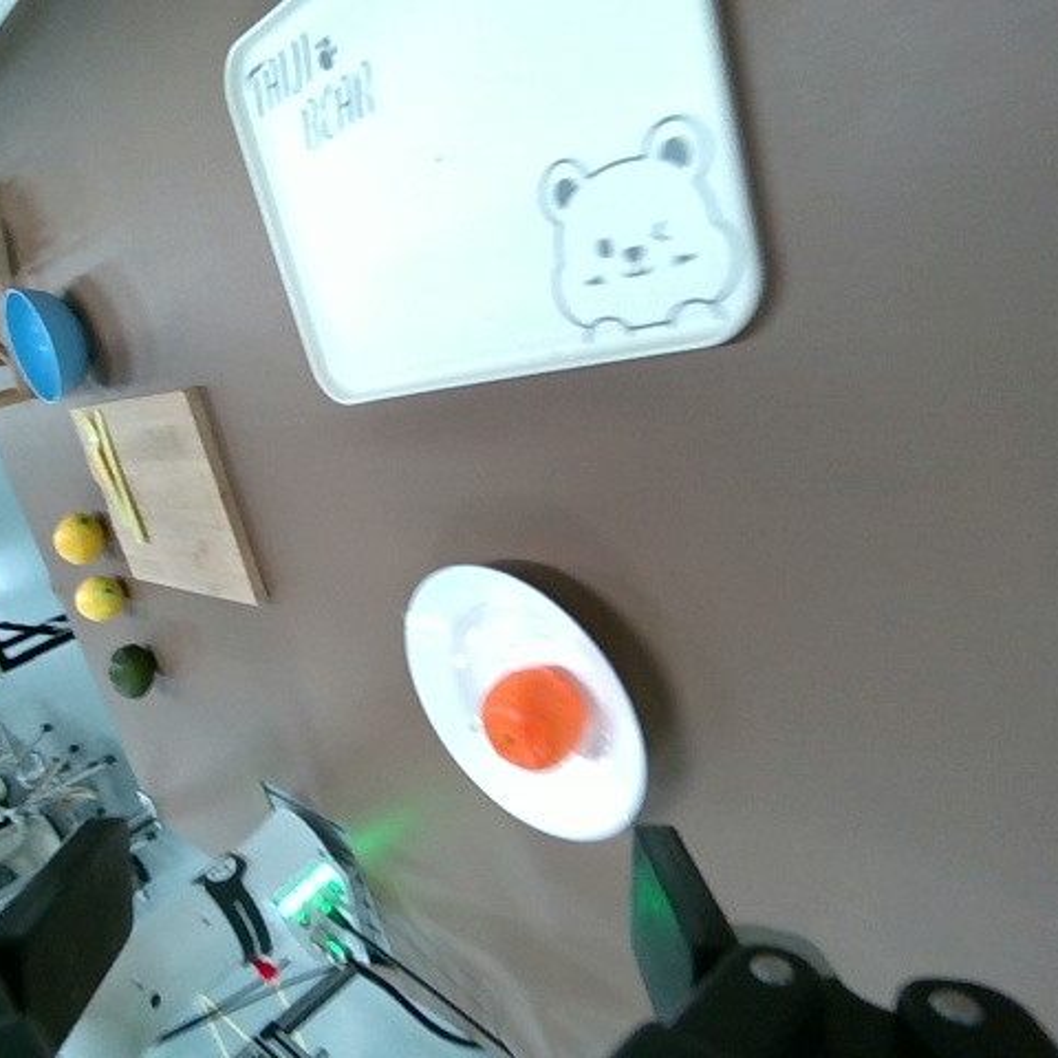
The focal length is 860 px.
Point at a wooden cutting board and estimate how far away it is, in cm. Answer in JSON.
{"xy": [162, 435], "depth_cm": 92.5}
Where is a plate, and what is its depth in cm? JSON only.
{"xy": [479, 622], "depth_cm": 65.8}
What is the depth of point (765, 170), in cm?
39.3
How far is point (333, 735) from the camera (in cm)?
94.5
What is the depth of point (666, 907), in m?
0.12
